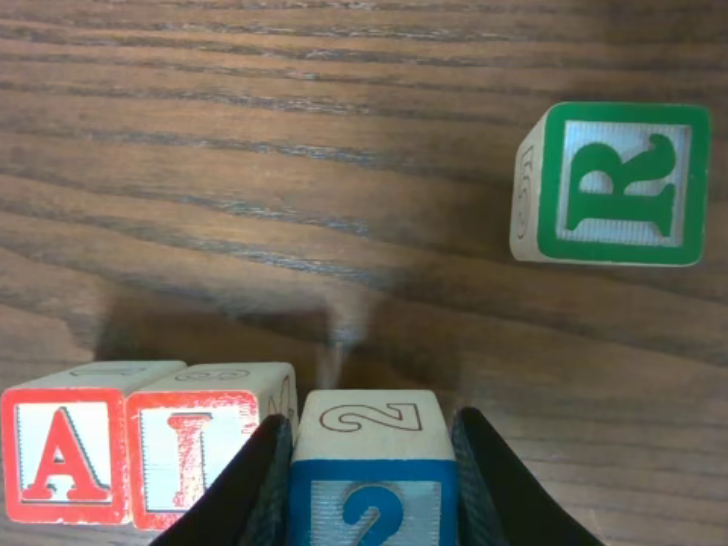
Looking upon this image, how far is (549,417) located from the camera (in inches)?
4.86

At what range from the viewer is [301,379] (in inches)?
5.17

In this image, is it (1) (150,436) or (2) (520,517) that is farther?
(1) (150,436)

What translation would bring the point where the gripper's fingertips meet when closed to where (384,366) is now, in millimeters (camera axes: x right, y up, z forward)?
(6, 10, 34)

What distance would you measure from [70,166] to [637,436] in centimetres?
16.8

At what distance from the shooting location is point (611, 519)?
0.401 ft

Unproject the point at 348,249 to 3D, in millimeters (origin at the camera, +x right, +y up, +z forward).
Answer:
(-4, 6, 129)

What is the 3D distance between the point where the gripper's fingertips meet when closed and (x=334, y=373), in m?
0.04

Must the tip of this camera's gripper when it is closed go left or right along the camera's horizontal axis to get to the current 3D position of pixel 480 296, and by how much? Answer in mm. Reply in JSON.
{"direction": "right", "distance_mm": 30}

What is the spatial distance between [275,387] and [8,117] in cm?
11.2

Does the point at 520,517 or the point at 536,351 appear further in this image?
the point at 536,351

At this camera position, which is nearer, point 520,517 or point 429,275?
point 520,517

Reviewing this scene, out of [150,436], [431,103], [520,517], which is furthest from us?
[431,103]

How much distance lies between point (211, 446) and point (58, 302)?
7.2 cm

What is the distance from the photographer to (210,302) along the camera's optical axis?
13.4 centimetres

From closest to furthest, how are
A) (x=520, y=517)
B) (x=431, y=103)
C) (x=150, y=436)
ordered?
(x=520, y=517)
(x=150, y=436)
(x=431, y=103)

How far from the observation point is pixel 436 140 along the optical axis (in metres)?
0.13

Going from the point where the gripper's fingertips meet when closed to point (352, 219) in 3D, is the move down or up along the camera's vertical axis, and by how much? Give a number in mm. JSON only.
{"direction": "up", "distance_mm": 49}

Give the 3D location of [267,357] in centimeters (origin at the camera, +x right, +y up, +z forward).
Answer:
(-2.6, -2.3, 13.2)

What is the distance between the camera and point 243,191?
13.2 centimetres

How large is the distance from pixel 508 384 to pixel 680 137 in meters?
0.07

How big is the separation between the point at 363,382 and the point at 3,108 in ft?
0.42

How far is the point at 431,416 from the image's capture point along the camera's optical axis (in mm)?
95

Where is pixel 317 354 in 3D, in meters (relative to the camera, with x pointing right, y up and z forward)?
(-0.012, -0.021, 0.131)

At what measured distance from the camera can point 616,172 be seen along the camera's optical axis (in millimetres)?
92

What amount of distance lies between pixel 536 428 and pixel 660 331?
1.52 inches

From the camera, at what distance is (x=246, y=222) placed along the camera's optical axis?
0.13 metres
